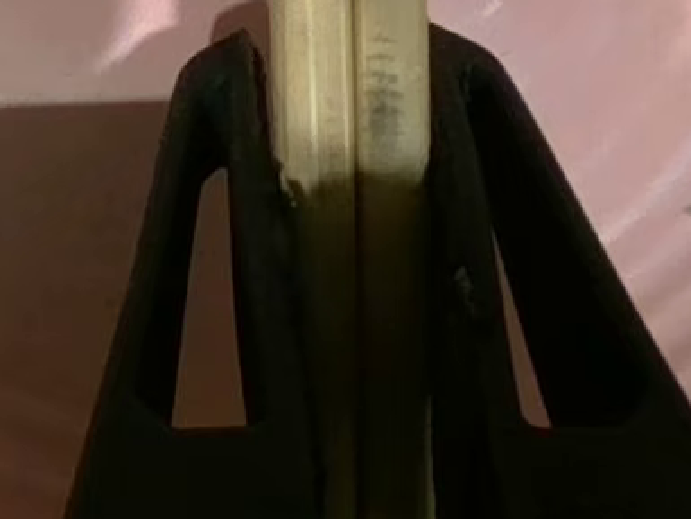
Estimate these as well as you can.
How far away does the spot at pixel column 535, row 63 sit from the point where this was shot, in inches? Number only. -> 5.5
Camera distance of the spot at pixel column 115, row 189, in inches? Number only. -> 5.1
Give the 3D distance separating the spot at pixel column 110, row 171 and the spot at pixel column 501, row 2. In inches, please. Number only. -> 2.0
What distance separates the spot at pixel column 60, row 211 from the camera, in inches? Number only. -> 5.0
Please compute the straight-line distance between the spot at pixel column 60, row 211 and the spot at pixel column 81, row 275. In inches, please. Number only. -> 0.3
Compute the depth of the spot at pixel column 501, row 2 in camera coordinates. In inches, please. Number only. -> 5.4
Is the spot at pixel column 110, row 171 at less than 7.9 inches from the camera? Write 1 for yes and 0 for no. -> 1
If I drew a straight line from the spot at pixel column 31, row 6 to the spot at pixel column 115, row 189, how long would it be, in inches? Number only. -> 0.9
